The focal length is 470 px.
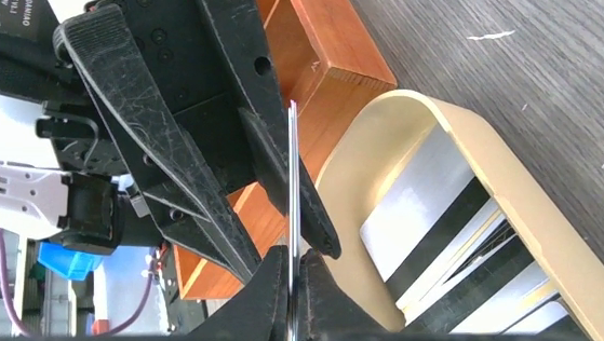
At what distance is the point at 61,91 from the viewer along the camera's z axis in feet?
0.869

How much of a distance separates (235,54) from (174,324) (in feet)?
1.452

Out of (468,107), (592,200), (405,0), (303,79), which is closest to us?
(592,200)

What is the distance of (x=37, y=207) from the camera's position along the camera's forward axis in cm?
46.8

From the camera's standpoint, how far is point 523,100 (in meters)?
0.203

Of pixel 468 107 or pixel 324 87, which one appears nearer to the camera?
pixel 468 107

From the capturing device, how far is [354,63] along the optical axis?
0.862ft

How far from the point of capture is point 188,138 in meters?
0.177

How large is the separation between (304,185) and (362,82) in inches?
4.09

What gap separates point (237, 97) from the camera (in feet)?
0.647

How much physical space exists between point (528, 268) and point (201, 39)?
155 millimetres

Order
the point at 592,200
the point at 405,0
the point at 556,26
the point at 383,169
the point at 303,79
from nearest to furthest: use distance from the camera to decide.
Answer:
the point at 592,200 < the point at 556,26 < the point at 383,169 < the point at 405,0 < the point at 303,79

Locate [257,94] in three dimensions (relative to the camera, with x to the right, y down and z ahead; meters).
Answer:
(-0.018, -0.030, 0.190)

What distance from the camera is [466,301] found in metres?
0.190

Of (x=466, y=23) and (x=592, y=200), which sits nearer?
(x=592, y=200)

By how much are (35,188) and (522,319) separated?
18.37 inches

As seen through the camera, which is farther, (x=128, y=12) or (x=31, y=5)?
(x=31, y=5)

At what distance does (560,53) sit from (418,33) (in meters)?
0.087

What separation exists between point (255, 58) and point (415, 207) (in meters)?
0.105

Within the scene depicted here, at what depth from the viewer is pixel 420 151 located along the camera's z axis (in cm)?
23.2

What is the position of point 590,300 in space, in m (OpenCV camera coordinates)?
(0.086, 0.039, 0.135)

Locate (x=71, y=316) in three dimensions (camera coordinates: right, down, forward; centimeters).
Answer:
(-183.8, 117.0, 365.0)

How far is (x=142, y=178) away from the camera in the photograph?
0.206 meters
